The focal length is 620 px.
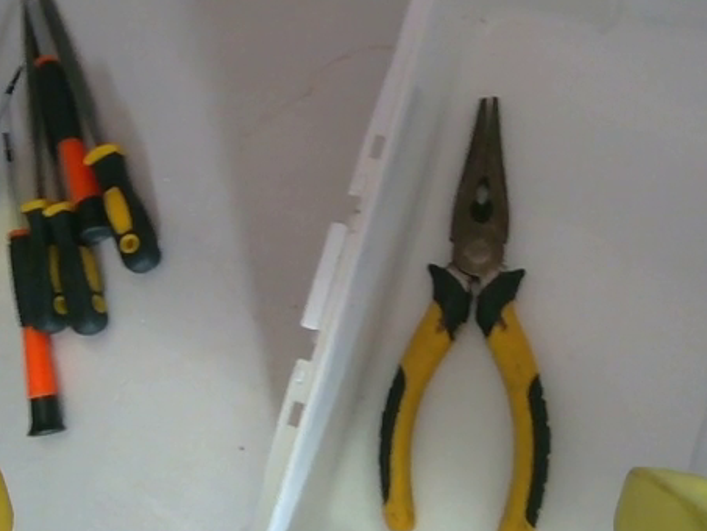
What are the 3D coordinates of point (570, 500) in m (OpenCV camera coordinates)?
(0.075, 0.082, 0.218)

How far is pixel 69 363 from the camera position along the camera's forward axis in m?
0.27

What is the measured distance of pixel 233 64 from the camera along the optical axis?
27.1 centimetres

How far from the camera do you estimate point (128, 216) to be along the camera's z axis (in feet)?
0.84

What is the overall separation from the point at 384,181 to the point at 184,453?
0.15 metres

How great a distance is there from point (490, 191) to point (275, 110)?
0.10 meters

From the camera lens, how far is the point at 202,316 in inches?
10.12

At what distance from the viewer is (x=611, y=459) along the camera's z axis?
0.22 meters

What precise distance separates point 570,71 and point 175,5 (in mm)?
176

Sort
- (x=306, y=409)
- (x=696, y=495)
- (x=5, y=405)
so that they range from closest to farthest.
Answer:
(x=696, y=495) < (x=306, y=409) < (x=5, y=405)

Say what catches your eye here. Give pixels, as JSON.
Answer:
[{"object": "clear case", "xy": [347, 241]}]

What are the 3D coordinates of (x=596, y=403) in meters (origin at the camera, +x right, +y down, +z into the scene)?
(0.085, 0.049, 0.220)

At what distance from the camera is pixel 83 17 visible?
0.29 metres

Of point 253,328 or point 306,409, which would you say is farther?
point 253,328

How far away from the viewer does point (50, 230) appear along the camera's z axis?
26.4cm

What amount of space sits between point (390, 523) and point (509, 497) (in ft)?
0.14

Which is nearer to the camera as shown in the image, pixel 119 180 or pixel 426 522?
pixel 426 522

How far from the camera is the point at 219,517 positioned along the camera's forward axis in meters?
0.24
